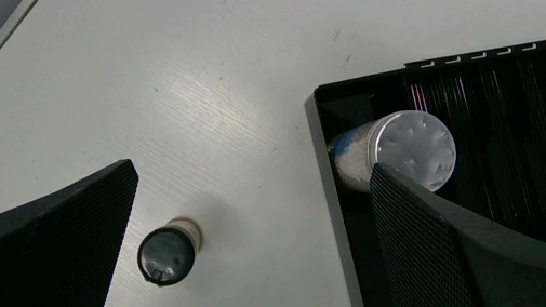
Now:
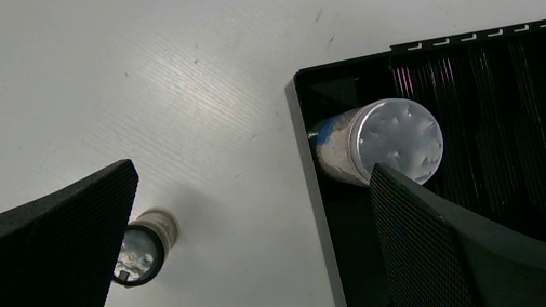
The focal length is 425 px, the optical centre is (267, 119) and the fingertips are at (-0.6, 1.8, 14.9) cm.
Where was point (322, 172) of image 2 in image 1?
[341, 182]
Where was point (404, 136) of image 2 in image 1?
[419, 145]
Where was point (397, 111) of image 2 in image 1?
[412, 122]
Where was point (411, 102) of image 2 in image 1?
[425, 113]
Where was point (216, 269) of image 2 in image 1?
[239, 275]
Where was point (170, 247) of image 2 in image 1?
[197, 251]
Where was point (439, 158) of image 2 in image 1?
[452, 166]
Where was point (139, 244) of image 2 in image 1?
[171, 245]
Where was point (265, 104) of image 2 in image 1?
[286, 118]
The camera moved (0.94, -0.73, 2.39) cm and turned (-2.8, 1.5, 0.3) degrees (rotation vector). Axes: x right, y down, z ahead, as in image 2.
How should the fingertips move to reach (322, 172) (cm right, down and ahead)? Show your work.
Same point in image 1: (341, 182)
Lens distortion: small, but there's too little parallax to triangulate reliably
Estimated depth ≈ 37.0 cm
Right of the camera = (x - centre x) × depth / focal length = (322 - 267) × 37.0 / 425 = 4.8 cm
Down from the camera = (y - centre y) × depth / focal length = (172 - 119) × 37.0 / 425 = 4.6 cm
From the fingertips = (right, down, depth) - fingertips = (4.8, 4.6, 37.0) - (-0.6, 1.8, 14.9) = (5.4, 2.8, 22.1) cm
Would closing now pinch that exact spot? no
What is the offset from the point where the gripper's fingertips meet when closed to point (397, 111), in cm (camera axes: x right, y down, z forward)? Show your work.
Same point in image 1: (412, 122)
Lens distortion: small
With the camera's turn undone = (412, 122) rotated by (2.8, -1.5, -0.3) degrees = (400, 101)
Disparity in y = 101 - 111 = -10 px
Pixels from centre = 101 - 119 = -18 px
Depth = (focal length × move down - pixels from centre × move ahead) / disparity = (425 × (-0.73) - (-18) × 2.39) / (-10) = (-310.25 - (-43.02)) / (-10) = -267.23 / (-10) = 26.7 cm
Right of the camera = (x - centre x) × depth / focal length = (397 - 267) × 26.7 / 425 = 8.2 cm
Down from the camera = (y - centre y) × depth / focal length = (111 - 119) × 26.7 / 425 = -0.5 cm
From the fingertips = (right, down, depth) - fingertips = (8.2, -0.5, 26.7) - (-0.6, 1.8, 14.9) = (8.8, -2.3, 11.8) cm
Would closing now pinch that exact spot? no
